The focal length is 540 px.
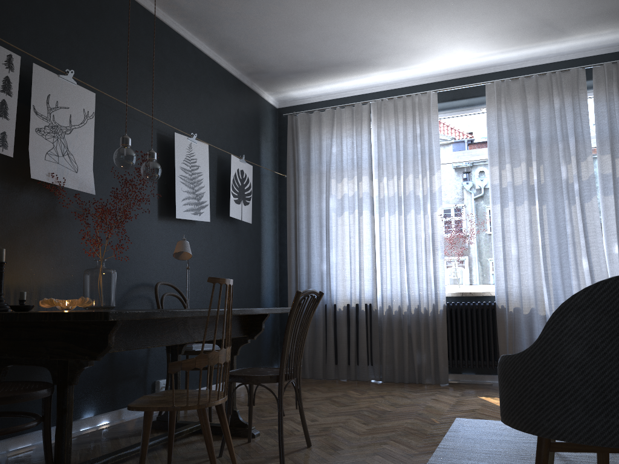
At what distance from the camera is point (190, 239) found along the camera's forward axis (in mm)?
4343

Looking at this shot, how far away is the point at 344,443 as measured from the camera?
2868 mm

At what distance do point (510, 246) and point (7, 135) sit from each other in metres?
3.93

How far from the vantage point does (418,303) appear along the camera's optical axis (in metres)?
5.05

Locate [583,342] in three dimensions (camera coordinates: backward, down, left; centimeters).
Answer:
(-144, 28, -74)

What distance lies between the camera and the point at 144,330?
227 centimetres

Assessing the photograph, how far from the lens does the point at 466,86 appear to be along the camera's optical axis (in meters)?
5.08

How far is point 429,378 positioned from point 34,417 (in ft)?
12.0

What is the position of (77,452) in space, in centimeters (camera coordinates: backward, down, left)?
(-275, 109, 119)

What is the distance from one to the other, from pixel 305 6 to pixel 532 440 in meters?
3.34

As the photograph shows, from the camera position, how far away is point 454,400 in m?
4.09

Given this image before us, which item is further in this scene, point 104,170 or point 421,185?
point 421,185

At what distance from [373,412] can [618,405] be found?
7.88 ft

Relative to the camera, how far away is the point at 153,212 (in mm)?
3933

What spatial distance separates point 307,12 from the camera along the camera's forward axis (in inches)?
164

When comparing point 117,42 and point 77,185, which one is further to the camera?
point 117,42

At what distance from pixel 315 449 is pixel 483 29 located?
3612 mm

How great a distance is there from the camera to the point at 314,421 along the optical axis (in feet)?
11.2

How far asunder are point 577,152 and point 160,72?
353 centimetres

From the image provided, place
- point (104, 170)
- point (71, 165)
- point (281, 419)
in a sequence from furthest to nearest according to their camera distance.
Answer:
point (104, 170), point (71, 165), point (281, 419)

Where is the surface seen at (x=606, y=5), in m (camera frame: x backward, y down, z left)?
(-4.13, -1.81, -2.28)

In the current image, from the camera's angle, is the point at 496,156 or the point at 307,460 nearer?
the point at 307,460

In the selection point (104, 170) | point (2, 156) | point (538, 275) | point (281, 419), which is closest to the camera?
point (281, 419)
